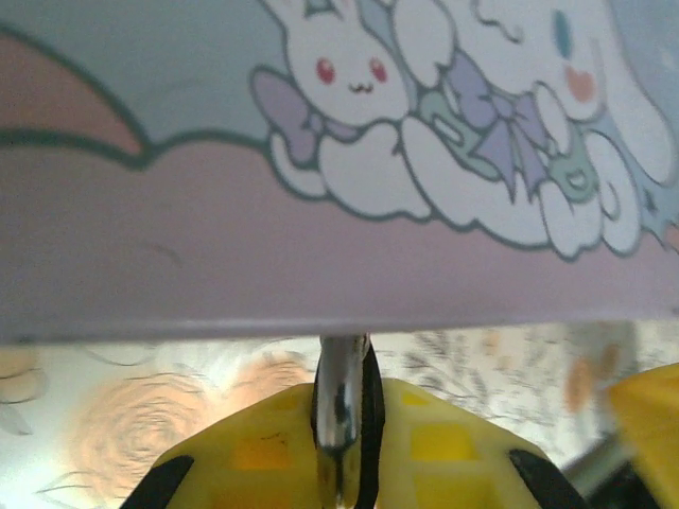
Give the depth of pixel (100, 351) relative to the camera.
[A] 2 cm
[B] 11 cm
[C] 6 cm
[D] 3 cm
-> B
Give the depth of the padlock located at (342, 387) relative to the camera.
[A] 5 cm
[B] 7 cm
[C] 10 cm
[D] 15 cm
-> B
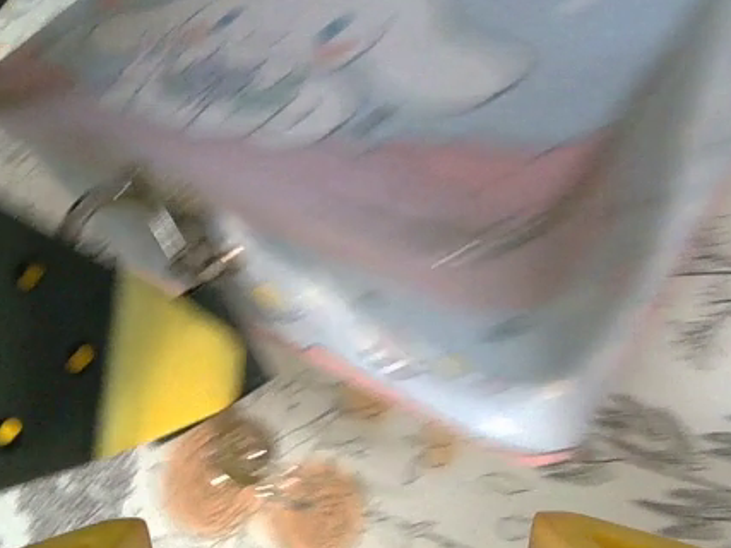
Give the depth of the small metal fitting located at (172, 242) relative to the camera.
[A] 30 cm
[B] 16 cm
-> B
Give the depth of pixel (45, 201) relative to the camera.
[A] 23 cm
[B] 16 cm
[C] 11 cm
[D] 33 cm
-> D
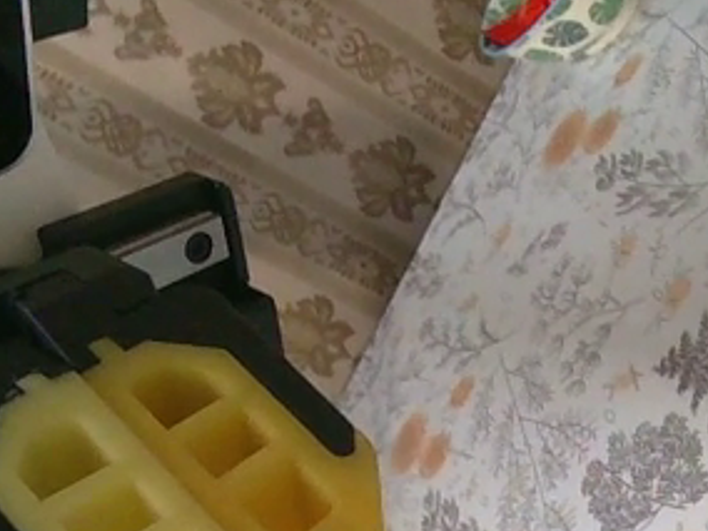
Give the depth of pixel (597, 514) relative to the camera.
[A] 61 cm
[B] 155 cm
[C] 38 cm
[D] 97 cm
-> C
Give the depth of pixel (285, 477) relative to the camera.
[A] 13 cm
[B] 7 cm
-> A
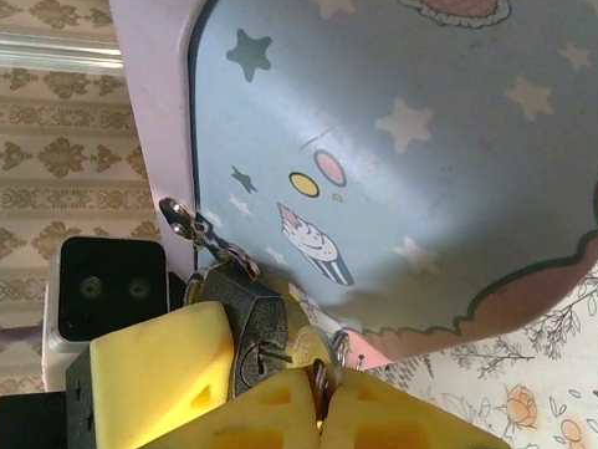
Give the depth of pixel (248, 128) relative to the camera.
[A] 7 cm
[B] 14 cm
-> A
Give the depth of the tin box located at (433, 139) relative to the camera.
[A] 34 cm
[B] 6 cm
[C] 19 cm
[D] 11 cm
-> B
